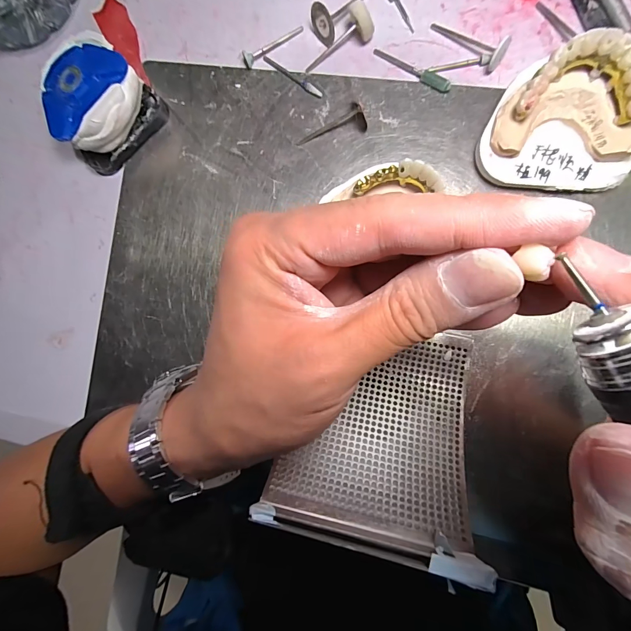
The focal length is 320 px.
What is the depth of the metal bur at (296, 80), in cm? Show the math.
Endpoints: (265, 56), (322, 97)
True size ≈ 4.6 cm
Apparent size = √((322 - 265)² + (97 - 56)²) = 70 px
Distance = focal length · true size / apparent size = 320 · 4.6 / 70 = 21.0 cm
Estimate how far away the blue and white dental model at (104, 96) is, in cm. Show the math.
Endpoints: (49, 59), (140, 148)
True size ≈ 8.4 cm
Apparent size = √((140 - 49)² + (148 - 59)²) = 127 px
Distance = focal length · true size / apparent size = 320 · 8.4 / 127 = 21.2 cm
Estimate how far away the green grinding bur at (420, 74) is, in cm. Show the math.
Endpoints: (374, 49), (450, 89)
True size ≈ 5.2 cm
Apparent size = √((450 - 374)² + (89 - 49)²) = 86 px
Distance = focal length · true size / apparent size = 320 · 5.2 / 86 = 19.3 cm
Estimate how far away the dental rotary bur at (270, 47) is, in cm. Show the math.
Endpoints: (245, 66), (301, 25)
True size ≈ 4.5 cm
Apparent size = √((301 - 245)² + (66 - 25)²) = 69 px
Distance = focal length · true size / apparent size = 320 · 4.5 / 69 = 20.9 cm
